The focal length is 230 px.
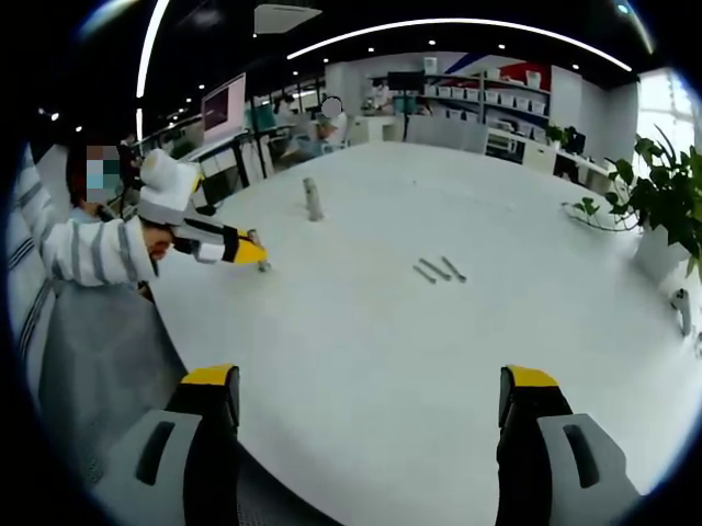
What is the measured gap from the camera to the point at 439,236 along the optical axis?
0.348 m

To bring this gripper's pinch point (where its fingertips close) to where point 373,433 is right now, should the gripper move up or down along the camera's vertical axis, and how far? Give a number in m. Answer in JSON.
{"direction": "down", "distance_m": 0.066}

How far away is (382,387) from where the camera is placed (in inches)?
6.97

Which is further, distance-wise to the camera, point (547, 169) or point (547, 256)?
point (547, 169)

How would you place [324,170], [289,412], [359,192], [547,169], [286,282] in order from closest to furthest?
1. [289,412]
2. [286,282]
3. [359,192]
4. [324,170]
5. [547,169]

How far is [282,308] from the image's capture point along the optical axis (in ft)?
0.835

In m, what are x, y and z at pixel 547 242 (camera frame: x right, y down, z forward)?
(0.334, -0.044, 0.321)

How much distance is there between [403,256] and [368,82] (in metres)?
5.628

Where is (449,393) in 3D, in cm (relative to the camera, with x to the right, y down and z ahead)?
(7.2, 10.6, 16.5)

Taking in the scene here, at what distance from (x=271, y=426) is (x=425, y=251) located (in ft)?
0.929

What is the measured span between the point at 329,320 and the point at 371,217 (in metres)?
0.231

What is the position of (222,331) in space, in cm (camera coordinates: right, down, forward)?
(-16.4, 7.5, 22.8)

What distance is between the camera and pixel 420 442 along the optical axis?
0.136 m

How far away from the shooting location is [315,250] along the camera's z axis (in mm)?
340

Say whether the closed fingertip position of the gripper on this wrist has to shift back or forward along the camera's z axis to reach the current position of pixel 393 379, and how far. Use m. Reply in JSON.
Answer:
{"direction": "forward", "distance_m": 0.056}

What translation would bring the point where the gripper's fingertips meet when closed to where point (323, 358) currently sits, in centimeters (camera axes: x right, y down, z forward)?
(-4.1, 2.4, 7.7)

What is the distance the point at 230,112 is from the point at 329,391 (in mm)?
948

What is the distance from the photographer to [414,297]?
25.4cm

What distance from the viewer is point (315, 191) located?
15.10 inches

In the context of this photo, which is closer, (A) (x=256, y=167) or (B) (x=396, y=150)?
(B) (x=396, y=150)

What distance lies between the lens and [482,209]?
419mm

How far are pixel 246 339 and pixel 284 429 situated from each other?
11.0 centimetres

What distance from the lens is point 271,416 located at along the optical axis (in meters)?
0.156

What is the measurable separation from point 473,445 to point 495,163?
0.930 m

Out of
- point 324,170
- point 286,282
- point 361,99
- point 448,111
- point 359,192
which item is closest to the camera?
point 286,282

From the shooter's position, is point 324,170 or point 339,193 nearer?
point 339,193

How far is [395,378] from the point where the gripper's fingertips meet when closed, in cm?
7.0
